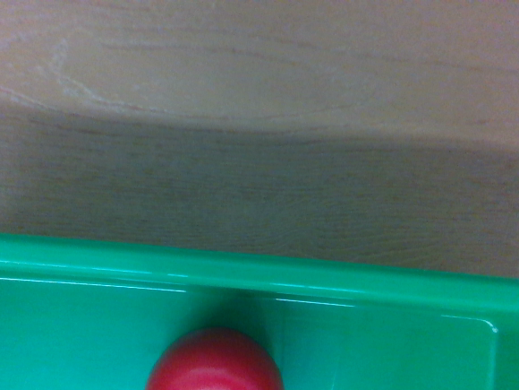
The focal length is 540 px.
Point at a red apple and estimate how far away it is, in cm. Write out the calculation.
Pixel: (213, 384)
Edge pixels: (148, 379), (281, 379)
Size in pixels = 281 − 148 = 133 px
Real size ≈ 7.0 cm
Distance = focal length × real size ÷ size in pixels = 540 × 7.0 ÷ 133 = 28.4 cm
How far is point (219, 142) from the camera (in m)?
0.341
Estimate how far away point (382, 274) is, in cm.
21.5
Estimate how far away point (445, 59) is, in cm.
34.1
